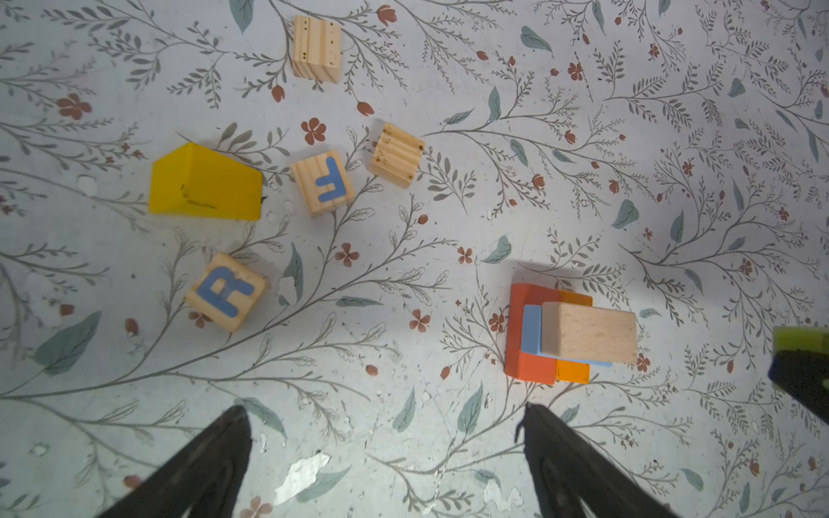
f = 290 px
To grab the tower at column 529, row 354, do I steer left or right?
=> right
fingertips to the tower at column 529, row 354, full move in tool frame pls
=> right 9.4 cm / down 5.3 cm / forward 8.2 cm
